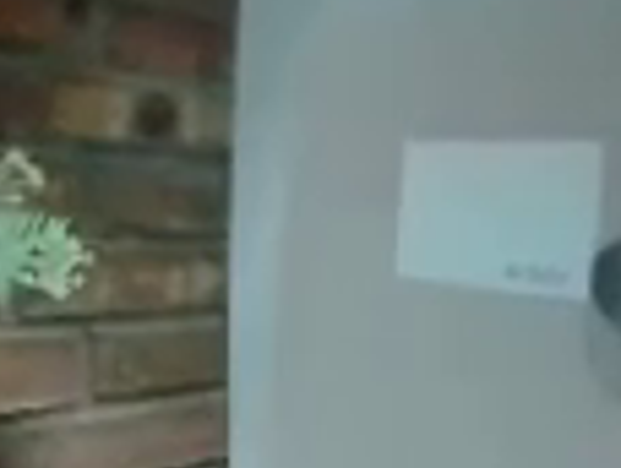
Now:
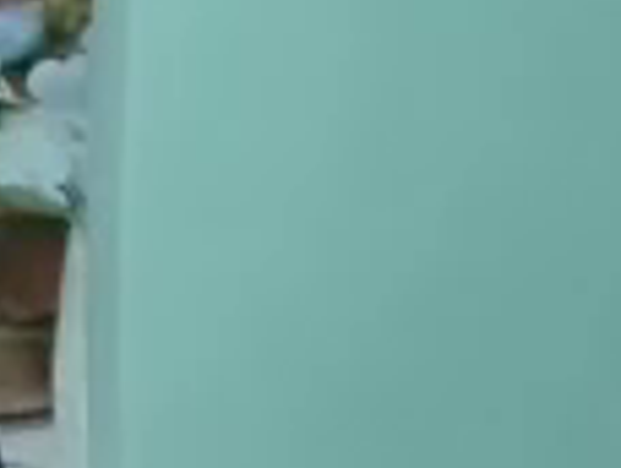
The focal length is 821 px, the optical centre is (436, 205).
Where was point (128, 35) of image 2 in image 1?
moved
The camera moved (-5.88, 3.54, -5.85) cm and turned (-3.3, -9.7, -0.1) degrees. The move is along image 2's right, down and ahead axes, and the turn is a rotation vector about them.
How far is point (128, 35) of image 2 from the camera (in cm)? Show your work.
In image 1: it moved, so can't triangulate
Estimated depth ≈ 8.4 cm
